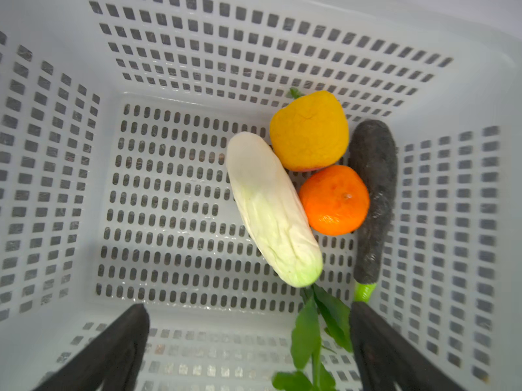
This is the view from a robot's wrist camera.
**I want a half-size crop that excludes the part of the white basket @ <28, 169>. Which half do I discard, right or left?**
Left

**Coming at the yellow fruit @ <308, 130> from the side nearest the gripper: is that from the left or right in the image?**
Left

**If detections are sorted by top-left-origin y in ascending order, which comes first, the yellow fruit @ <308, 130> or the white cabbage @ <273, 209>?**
The yellow fruit

